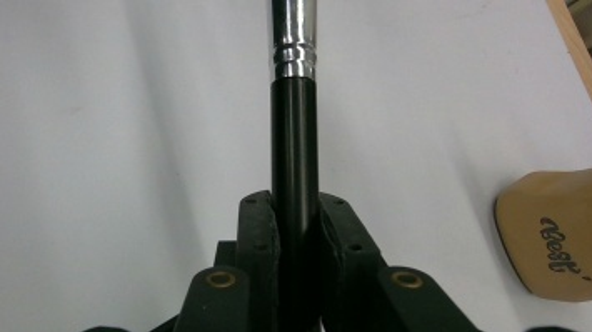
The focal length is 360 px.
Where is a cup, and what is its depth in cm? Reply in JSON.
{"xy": [566, 242], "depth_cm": 20.3}
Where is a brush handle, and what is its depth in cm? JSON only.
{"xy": [296, 209], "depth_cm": 8.4}
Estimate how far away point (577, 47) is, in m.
0.399
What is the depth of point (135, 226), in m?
0.157
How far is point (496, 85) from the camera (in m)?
0.284
